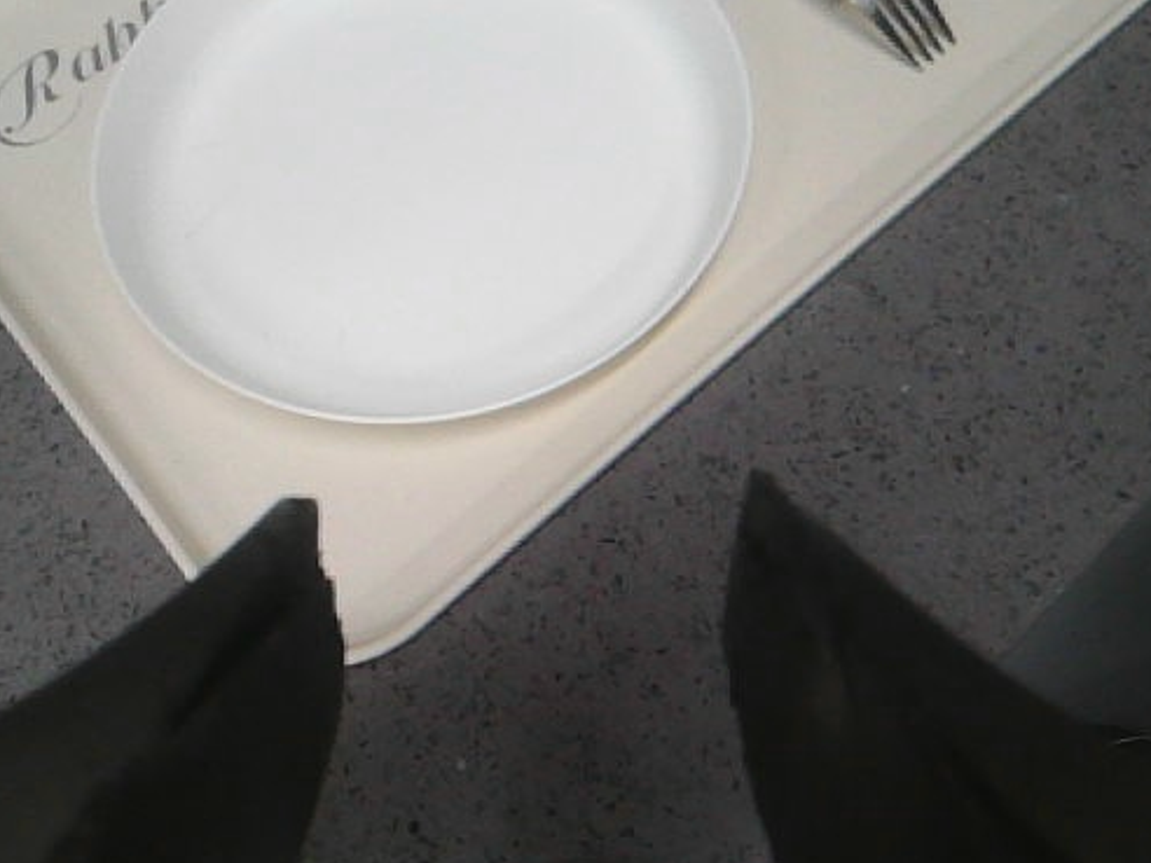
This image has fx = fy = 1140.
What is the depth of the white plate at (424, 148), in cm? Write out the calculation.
Actual size ≈ 18.4 cm
Opposite edges: (97, 150), (749, 150)
Size in pixels = 749 - 97 = 652 px
Depth = focal length × actual size / size in pixels = 1140 × 18.4 / 652 = 32.2 cm
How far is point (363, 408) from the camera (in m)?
0.30
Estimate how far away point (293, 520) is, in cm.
10.6
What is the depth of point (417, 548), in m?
0.28
